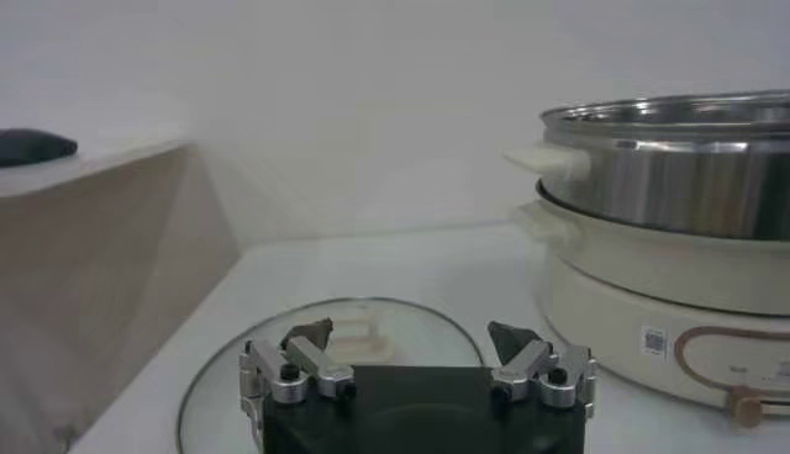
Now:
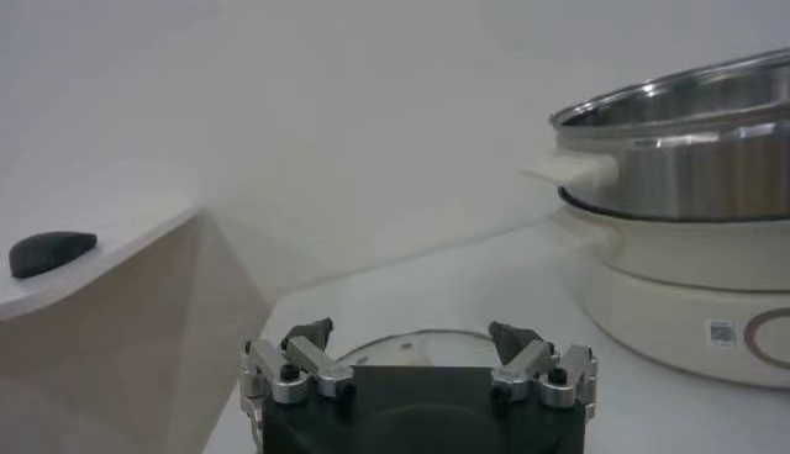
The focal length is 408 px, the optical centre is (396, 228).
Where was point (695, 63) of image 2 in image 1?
[699, 96]
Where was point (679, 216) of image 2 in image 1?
[642, 222]
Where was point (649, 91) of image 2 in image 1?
[643, 109]
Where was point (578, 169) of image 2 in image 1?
[554, 160]
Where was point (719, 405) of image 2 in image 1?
[639, 408]
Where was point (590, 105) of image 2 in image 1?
[584, 110]
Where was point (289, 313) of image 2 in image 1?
[256, 266]
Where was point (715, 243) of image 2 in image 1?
[666, 253]
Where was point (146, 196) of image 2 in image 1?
[135, 118]
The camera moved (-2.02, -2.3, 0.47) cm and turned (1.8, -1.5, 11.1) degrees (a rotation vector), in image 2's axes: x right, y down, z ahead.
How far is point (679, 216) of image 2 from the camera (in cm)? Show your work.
In image 1: (642, 222)
Lens distortion: small
With the camera's turn undone = (642, 222) rotated by (-1.8, 1.5, -11.1) degrees = (652, 186)
Parallax in y = 186 − 216 = -30 px
Pixels from centre = 186 − 228 = -42 px
Depth = (focal length × move down − pixels from centre × move ahead) / parallax = (408 × (-2.3) − (-42) × 0.47) / (-30) = (-938.4 − (-19.74)) / (-30) = -918.66 / (-30) = 30.6 cm
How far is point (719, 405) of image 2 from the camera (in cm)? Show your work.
In image 1: (639, 408)
Lens distortion: small
With the camera's turn undone = (639, 408) rotated by (-1.8, 1.5, -11.1) degrees = (689, 374)
Parallax in y = 374 − 405 = -31 px
Pixels from centre = 374 − 228 = 146 px
Depth = (focal length × move down − pixels from centre × move ahead) / parallax = (408 × (-2.3) − 146 × 0.47) / (-31) = (-938.4 − 68.62) / (-31) = -1007.02 / (-31) = 32.5 cm
